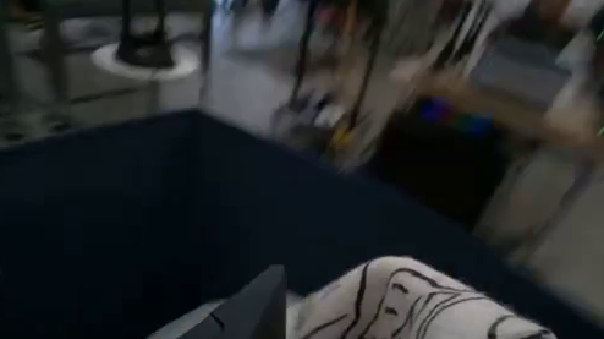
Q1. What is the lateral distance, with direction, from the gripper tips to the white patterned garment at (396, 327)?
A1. Close to 13 mm right.

